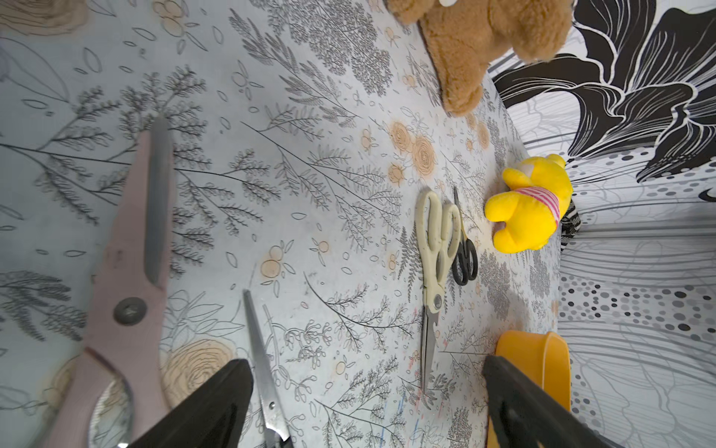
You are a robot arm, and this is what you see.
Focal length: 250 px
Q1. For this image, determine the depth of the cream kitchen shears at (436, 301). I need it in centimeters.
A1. Roughly 27.4 centimeters.

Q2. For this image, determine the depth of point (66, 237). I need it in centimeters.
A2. Roughly 10.8 centimeters.

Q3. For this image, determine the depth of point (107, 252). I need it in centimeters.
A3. Roughly 10.9 centimeters.

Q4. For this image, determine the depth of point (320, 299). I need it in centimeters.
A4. Roughly 18.8 centimeters.

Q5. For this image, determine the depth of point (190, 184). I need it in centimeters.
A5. Roughly 13.8 centimeters.

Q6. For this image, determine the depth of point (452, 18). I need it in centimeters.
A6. Roughly 25.5 centimeters.

